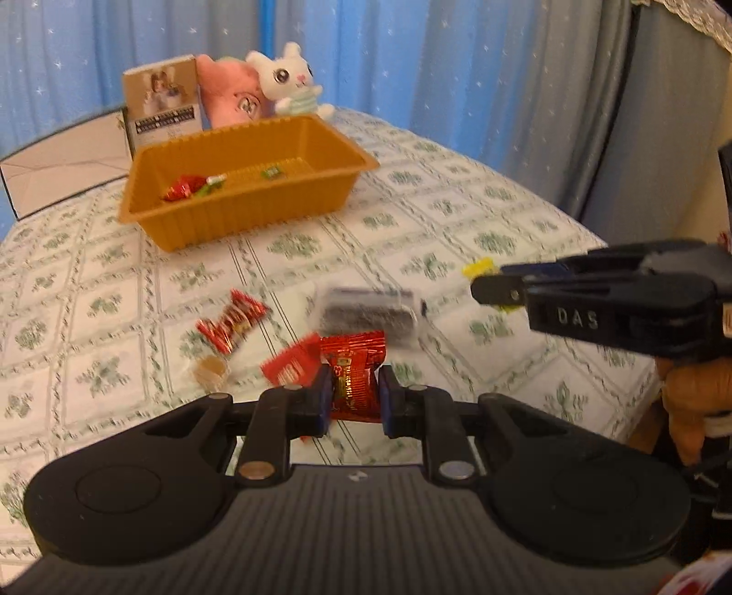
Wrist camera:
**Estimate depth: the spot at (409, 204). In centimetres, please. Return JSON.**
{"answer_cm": 41.1}

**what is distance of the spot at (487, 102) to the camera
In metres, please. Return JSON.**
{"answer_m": 0.948}

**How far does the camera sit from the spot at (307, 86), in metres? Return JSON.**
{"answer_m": 0.564}

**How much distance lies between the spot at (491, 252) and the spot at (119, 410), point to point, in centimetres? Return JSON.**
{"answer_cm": 37.2}

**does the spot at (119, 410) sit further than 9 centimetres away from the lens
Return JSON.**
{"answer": true}

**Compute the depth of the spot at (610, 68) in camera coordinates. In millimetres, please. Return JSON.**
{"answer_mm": 752}

